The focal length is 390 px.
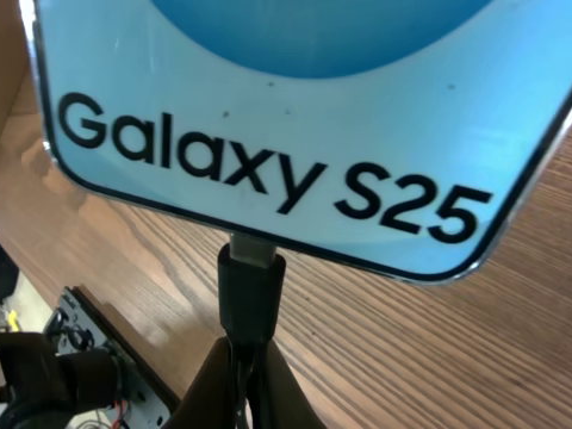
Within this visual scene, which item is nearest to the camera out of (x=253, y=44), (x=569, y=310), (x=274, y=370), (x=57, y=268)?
(x=253, y=44)

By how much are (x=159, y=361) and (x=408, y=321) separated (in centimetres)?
27.4

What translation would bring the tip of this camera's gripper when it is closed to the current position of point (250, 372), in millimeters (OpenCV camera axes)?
(2, 1, -8)

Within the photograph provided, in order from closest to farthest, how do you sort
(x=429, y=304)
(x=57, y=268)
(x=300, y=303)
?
(x=429, y=304)
(x=300, y=303)
(x=57, y=268)

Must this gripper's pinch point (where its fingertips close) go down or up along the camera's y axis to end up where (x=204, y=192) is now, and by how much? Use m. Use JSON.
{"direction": "up", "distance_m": 0.038}

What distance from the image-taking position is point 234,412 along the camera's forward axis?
0.074 meters

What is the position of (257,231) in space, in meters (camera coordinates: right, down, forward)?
(-0.005, 0.003, 0.062)

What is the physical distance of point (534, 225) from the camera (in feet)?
0.953

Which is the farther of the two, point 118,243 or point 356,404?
point 118,243

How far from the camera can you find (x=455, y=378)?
295 millimetres

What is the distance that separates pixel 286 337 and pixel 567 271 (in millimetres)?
219

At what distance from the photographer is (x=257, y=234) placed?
0.203ft

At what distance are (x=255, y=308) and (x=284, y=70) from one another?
0.178 ft

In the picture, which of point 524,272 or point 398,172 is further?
point 524,272

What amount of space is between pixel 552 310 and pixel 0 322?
242.6cm

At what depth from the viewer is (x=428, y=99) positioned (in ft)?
0.160

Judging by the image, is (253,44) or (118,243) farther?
(118,243)

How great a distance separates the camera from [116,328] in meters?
0.462

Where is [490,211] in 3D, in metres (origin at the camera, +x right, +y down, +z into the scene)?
(0.027, 0.000, 0.054)

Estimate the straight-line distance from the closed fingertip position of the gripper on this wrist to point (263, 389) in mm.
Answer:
28

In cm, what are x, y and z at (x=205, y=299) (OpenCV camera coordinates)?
(-8.6, 9.1, 40.8)

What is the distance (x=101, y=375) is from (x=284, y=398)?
40.1cm

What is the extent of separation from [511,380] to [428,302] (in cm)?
7.1

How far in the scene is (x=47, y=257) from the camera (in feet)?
1.818

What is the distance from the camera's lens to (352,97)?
0.050 meters

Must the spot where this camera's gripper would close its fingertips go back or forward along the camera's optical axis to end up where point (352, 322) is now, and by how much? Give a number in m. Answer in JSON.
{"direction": "forward", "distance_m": 0.241}

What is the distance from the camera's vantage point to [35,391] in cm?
30.4
